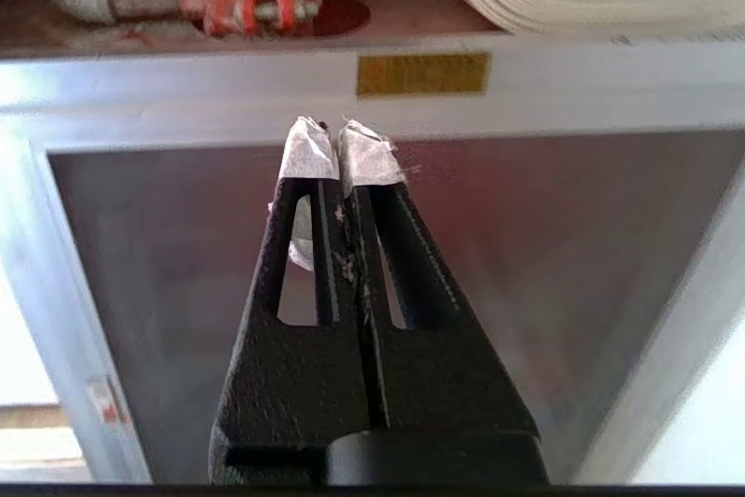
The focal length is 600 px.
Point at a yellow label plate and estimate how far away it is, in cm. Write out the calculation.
Pixel: (391, 75)
Edge pixels: (357, 76), (488, 72)
Apparent size = √((488 - 357)² + (76 - 72)²) = 131 px
Physical size ≈ 9.3 cm
Distance = focal length · physical size / apparent size = 600 · 9.3 / 131 = 42.6 cm
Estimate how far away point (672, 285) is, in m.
0.574
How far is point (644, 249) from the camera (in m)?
0.543
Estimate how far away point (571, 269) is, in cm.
55.8
